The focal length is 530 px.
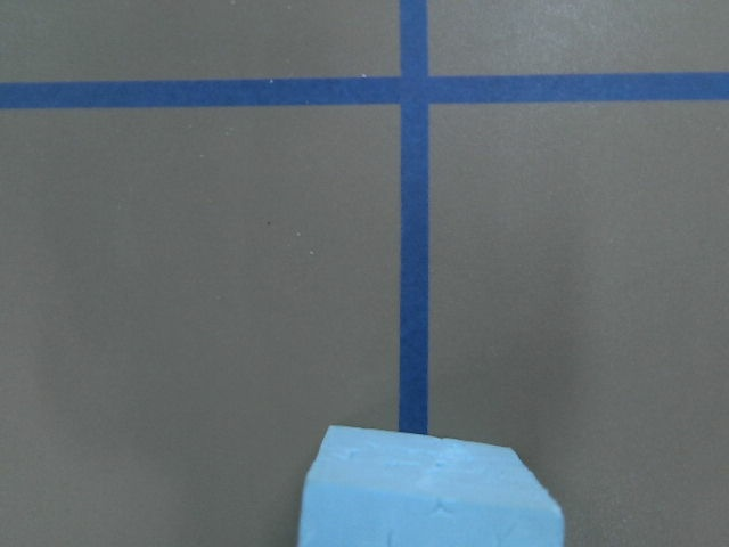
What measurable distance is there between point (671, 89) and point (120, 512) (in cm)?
24.2

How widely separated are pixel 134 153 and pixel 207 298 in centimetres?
6.0

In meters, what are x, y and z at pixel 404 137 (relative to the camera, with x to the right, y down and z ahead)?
(0.014, -0.048, 0.187)

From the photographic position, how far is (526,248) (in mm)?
182

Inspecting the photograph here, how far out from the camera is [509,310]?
0.593 feet

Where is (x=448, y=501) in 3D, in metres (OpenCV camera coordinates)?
(0.019, 0.051, 0.117)

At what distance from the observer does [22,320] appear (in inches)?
7.45

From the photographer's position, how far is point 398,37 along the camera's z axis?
0.621ft

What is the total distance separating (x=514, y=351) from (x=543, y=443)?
3.2 cm

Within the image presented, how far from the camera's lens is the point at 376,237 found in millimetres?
185

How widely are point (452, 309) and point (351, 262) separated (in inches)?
1.53

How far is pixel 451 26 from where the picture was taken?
188 millimetres

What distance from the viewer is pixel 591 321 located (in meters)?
0.179

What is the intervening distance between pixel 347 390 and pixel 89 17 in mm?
168

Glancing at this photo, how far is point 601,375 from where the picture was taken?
178mm

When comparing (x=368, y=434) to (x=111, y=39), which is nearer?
(x=368, y=434)

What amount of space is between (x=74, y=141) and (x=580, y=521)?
0.222m

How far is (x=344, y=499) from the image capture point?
0.119m

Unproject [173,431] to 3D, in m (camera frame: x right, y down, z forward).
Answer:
(-0.067, 0.056, 0.184)

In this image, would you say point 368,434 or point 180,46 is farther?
point 180,46
